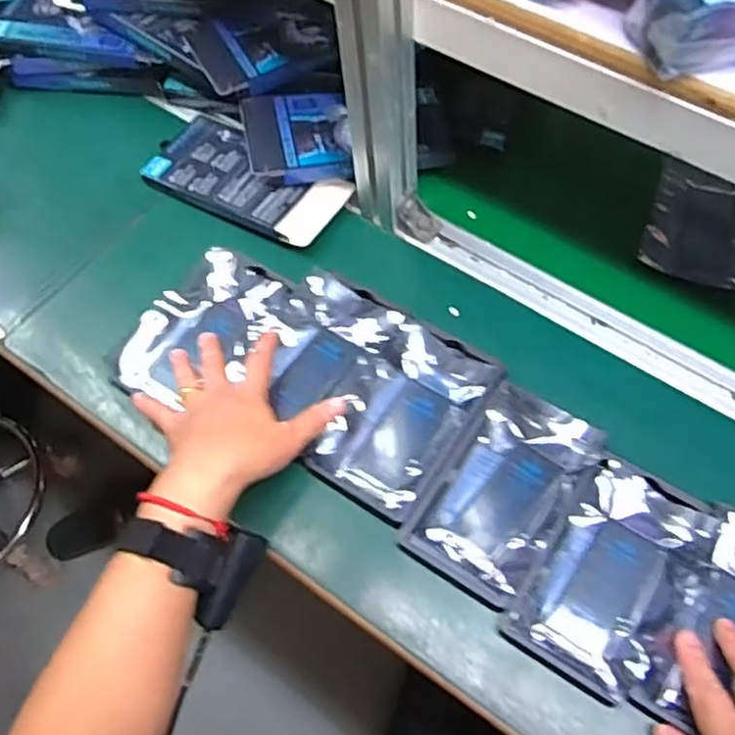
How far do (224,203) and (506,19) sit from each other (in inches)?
11.99

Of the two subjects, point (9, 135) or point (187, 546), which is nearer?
point (187, 546)

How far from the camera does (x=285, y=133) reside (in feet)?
2.13

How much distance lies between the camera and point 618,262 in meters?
0.62

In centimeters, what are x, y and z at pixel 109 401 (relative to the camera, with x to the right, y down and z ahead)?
(-21.1, 2.8, 57.4)

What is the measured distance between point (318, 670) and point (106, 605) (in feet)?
2.36

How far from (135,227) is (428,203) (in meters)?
0.28

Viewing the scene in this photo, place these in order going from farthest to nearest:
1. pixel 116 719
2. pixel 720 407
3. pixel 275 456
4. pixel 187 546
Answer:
pixel 720 407 > pixel 275 456 > pixel 187 546 > pixel 116 719

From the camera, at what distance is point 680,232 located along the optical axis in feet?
2.04

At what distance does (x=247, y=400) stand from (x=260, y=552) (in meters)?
0.11

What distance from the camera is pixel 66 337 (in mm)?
609

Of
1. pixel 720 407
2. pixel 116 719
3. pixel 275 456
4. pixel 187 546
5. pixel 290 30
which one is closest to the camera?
pixel 116 719

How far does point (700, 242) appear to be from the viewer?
614 mm

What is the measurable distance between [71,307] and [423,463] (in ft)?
1.15

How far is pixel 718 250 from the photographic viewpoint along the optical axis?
0.61 meters

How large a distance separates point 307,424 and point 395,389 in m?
0.09

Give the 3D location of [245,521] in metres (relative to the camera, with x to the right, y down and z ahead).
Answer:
(-0.093, 0.118, 0.526)

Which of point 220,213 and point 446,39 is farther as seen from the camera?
point 220,213

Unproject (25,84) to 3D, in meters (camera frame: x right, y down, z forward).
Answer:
(-0.357, -0.296, 0.747)

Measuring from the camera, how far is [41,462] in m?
1.25

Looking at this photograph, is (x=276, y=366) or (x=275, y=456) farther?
(x=276, y=366)

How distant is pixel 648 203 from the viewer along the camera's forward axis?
0.64 m

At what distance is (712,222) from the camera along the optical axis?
620mm
